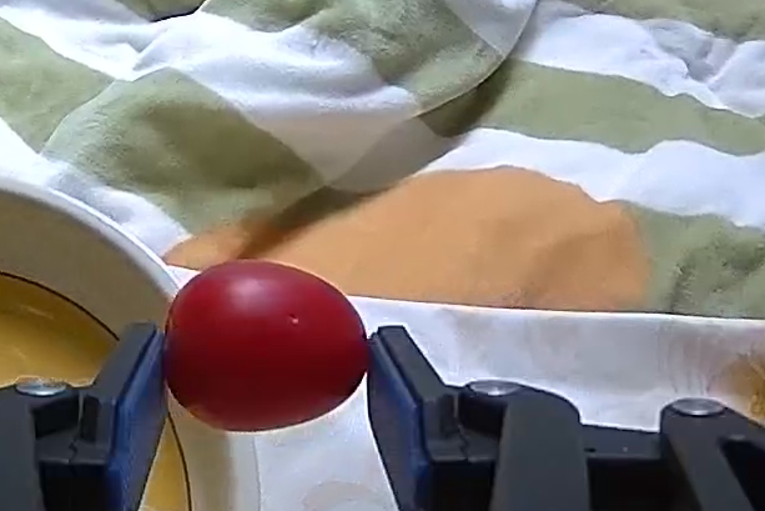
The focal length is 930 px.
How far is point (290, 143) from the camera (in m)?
0.474
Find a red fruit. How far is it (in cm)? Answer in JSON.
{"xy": [268, 346], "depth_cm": 13.2}
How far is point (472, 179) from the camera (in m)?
0.480
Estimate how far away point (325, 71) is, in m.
0.478
